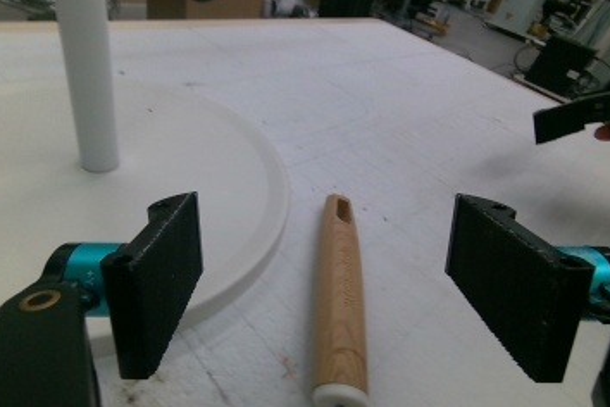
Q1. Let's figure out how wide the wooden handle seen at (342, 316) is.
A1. 0.8 inches

